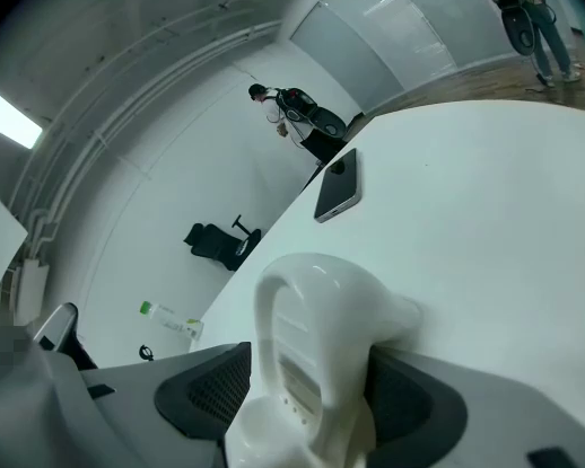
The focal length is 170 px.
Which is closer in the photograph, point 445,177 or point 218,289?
point 445,177

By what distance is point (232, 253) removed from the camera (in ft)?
7.421

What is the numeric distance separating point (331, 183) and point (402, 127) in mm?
170

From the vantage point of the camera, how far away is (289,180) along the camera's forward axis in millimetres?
2959

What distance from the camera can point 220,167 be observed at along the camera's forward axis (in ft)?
7.945

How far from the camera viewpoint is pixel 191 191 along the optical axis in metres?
2.226

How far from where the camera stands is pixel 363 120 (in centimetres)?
356.7

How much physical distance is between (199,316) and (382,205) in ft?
9.173

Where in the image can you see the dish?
(308, 363)

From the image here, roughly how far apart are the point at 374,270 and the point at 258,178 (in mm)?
2784

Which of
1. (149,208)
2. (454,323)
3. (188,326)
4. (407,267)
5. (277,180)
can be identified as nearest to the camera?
(454,323)

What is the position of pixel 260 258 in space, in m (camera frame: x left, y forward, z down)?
(0.079, 0.411, 0.060)

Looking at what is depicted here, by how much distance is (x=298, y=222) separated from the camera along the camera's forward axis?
34.7 centimetres

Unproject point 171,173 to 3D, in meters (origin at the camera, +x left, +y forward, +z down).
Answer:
(1.683, 2.091, -0.885)

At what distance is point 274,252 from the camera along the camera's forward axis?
1.164 ft

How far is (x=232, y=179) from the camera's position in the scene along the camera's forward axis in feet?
8.208

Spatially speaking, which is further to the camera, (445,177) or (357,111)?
(357,111)

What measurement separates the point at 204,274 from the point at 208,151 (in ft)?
5.918
